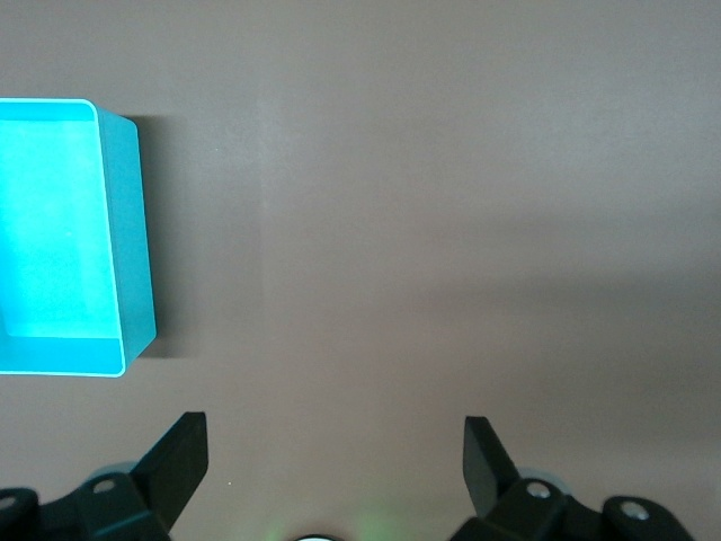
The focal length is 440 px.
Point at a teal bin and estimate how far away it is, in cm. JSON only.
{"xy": [76, 292], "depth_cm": 61.5}
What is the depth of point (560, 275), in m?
0.594
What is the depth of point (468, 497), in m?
0.671
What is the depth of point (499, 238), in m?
0.585
